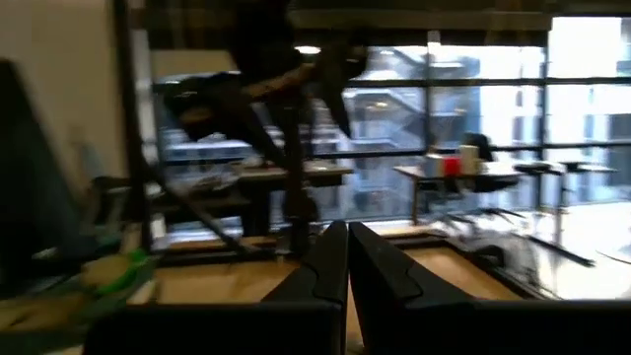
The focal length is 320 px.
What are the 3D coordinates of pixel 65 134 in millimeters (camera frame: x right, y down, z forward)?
(-2313, -378, 2838)

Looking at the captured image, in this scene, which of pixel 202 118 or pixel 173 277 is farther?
pixel 173 277

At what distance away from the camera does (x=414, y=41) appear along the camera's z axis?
11.401 feet

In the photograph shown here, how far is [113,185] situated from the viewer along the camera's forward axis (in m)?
2.32

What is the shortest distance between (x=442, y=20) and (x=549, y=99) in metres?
1.61

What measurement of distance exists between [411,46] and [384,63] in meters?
0.35

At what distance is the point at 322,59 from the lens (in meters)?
0.26

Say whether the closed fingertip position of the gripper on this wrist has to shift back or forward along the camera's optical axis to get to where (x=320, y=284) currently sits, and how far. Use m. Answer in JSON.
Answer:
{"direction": "back", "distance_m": 0.046}

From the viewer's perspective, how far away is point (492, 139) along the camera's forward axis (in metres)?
3.71

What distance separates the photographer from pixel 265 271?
690 millimetres

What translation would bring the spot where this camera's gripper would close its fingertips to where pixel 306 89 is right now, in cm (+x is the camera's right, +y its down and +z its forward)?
(-2.4, -9.5, 17.1)

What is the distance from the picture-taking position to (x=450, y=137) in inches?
145.64

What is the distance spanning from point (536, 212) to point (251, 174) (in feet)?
11.86

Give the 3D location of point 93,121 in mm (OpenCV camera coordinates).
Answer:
(-2115, -507, 2913)

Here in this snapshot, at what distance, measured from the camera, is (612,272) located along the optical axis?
247.0cm

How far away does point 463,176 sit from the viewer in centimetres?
241.4

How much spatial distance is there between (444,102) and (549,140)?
1.37 m

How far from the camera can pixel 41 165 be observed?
73.0cm

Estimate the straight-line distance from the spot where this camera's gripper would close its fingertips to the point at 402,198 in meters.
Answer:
3.68

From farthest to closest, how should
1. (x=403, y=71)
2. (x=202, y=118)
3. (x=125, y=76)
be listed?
(x=403, y=71), (x=125, y=76), (x=202, y=118)

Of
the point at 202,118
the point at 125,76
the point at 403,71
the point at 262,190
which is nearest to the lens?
the point at 202,118

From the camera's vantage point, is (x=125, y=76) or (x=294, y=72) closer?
(x=294, y=72)

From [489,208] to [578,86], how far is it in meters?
1.80

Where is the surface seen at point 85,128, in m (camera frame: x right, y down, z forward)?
(-2.177, -0.441, 2.898)

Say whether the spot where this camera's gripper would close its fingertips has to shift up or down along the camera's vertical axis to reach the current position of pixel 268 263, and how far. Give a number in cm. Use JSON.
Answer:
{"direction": "down", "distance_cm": 18.2}

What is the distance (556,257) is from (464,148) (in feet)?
4.65

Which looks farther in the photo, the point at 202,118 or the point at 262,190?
the point at 262,190
